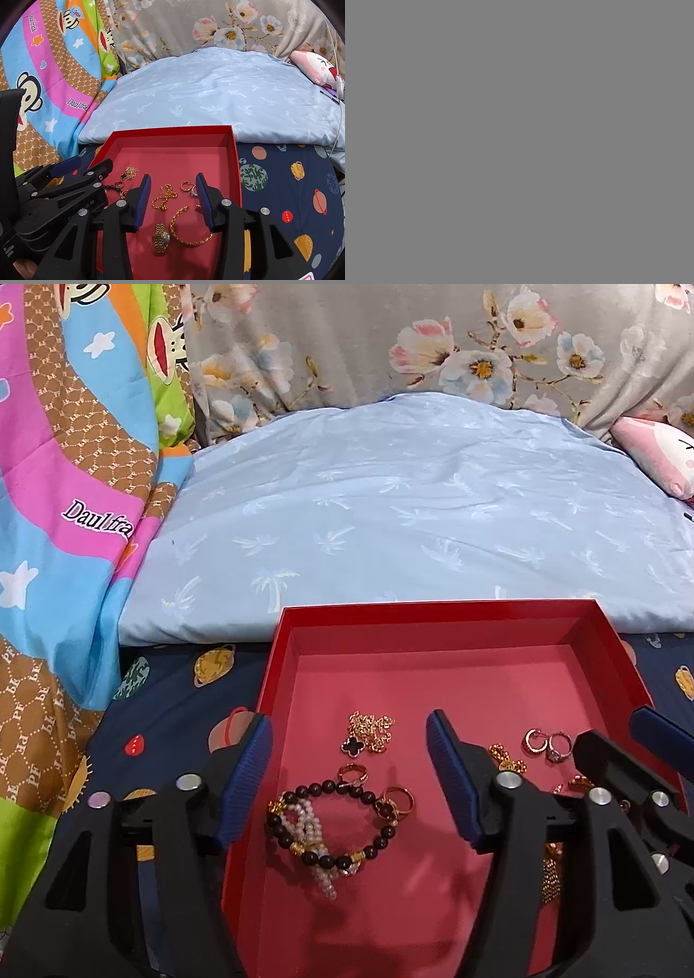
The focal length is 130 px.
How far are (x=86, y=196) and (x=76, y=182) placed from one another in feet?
0.07

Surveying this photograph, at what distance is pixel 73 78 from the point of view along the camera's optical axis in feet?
1.40

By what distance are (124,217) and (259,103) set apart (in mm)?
344

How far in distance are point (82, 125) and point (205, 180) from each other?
40.4 cm

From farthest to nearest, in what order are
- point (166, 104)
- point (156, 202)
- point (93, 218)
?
point (166, 104)
point (156, 202)
point (93, 218)

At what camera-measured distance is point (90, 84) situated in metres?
0.47

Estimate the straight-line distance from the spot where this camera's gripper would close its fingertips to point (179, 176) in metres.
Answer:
0.09

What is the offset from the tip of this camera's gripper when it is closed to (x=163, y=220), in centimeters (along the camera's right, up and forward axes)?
(-1.4, -6.8, 3.6)

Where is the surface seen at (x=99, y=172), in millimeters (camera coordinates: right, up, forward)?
(-78, -29, 124)

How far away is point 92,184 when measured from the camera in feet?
0.30

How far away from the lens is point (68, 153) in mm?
320

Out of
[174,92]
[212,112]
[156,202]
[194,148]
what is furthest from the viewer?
[174,92]

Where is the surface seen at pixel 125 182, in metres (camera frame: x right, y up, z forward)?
(-0.086, -0.068, 0.226)

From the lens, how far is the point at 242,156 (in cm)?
21.2

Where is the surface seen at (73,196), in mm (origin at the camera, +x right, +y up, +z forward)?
(-74, -39, 74)

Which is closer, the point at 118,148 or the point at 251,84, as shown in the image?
the point at 118,148

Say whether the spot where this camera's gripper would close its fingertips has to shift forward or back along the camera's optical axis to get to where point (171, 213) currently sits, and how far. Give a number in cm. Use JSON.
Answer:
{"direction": "forward", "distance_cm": 4.1}

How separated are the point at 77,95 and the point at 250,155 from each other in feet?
2.03

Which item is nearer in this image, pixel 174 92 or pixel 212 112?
pixel 212 112

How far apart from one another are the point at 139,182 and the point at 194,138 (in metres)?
0.12

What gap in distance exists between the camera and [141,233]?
0.507 feet

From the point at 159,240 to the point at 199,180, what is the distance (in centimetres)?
9.3

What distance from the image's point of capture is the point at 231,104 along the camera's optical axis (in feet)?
0.91

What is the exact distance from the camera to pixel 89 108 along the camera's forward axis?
42.4cm

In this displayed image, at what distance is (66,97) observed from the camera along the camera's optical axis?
0.39 metres

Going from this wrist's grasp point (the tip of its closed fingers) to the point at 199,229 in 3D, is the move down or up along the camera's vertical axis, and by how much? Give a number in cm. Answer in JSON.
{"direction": "down", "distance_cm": 7.2}
